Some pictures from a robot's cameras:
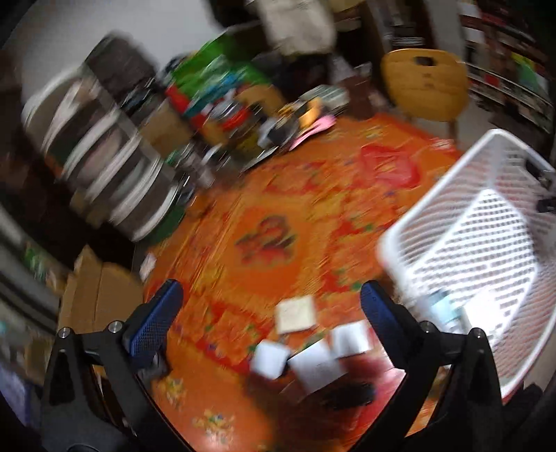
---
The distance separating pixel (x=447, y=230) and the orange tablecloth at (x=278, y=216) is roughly 32.0 centimetres.
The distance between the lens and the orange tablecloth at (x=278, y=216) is 44.2 centimetres.
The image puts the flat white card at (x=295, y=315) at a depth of 27.1 centimetres.
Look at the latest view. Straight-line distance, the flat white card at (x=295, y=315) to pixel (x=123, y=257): 113.1 centimetres.
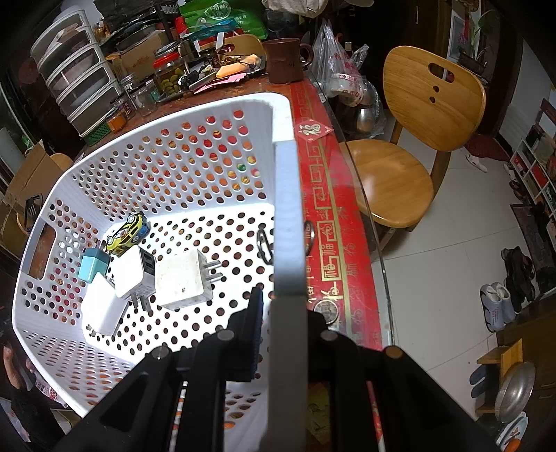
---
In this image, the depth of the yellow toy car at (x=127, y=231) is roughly 21.7 centimetres.
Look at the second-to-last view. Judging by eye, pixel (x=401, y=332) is 6.6 centimetres from the camera.
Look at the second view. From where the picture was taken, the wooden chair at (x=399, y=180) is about 66.9 centimetres away.
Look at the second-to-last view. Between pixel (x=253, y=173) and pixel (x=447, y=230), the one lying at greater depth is pixel (x=253, y=173).
